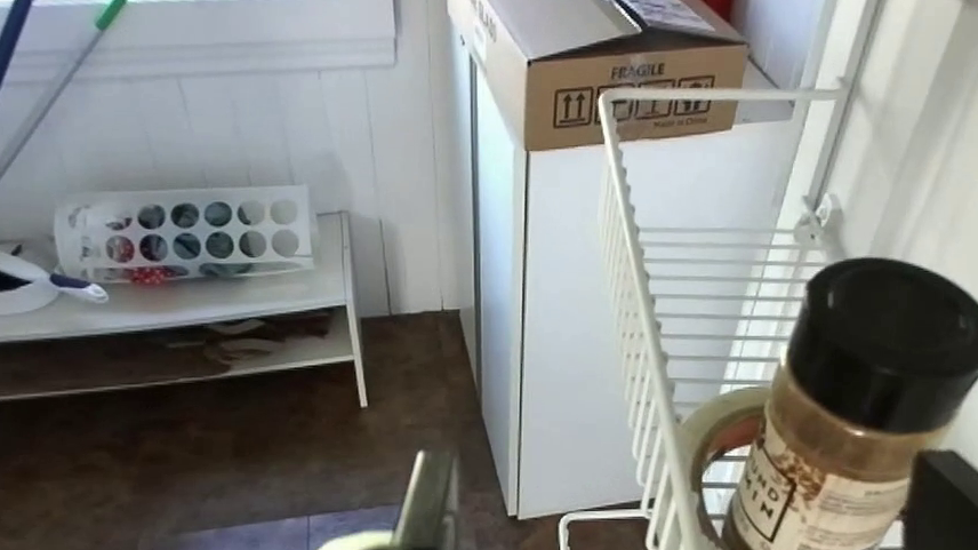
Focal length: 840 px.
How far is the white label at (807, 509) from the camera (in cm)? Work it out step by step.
Physical size ~ 3.8 cm
Edges: (742, 481), (879, 540)
Size in pixels = sqrt((879 - 742)**2 + (540 - 481)**2) = 149 px
Distance from the camera = focal length * physical size / size in pixels = 840 * 3.8 / 149 = 21.4 cm
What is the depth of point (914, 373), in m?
0.181
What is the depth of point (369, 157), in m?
1.589
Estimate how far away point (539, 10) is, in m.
0.996
